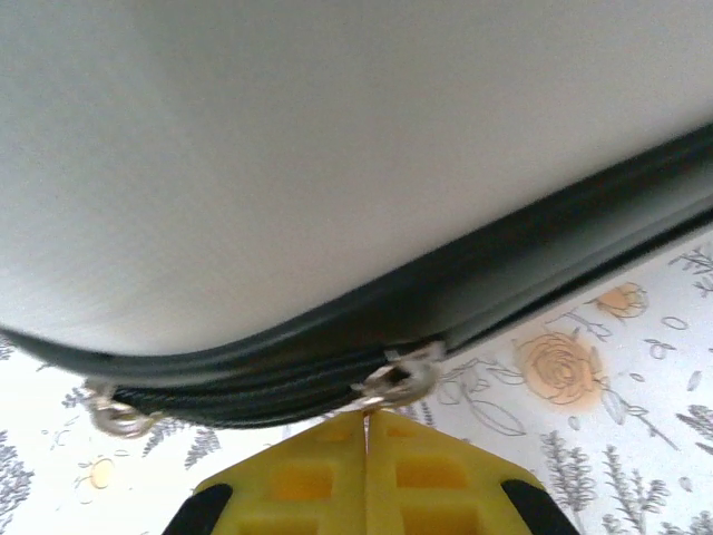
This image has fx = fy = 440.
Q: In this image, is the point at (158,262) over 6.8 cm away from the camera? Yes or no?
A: no
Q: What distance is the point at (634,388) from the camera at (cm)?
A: ~15.8 cm
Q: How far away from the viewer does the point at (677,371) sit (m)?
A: ~0.159 m
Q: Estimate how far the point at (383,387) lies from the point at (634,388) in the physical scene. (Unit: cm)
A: ~12.7 cm
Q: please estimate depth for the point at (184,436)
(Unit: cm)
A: ~17.1 cm
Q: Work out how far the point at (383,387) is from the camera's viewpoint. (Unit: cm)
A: ~8.0 cm
